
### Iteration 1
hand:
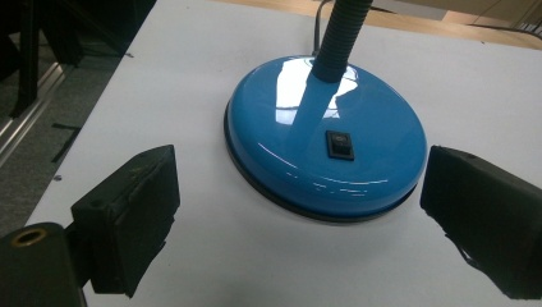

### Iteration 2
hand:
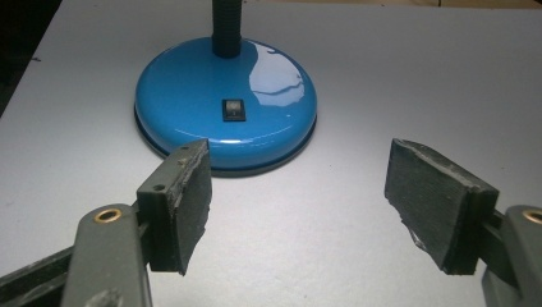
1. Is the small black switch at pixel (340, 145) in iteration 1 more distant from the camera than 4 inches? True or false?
True
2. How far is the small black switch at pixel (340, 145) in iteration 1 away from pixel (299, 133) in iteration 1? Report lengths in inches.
1.0
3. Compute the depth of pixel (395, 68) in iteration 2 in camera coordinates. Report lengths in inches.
11.6
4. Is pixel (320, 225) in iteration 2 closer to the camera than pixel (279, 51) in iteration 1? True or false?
True
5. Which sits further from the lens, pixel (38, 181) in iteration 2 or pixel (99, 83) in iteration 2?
pixel (99, 83) in iteration 2
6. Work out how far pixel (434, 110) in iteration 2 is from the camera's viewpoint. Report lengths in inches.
10.1
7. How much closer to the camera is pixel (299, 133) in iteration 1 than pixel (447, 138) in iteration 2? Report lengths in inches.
2.6
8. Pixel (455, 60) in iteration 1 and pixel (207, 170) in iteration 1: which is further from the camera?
pixel (455, 60) in iteration 1
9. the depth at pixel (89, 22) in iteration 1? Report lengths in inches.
43.6
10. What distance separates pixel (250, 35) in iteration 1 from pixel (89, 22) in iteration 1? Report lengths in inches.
46.0
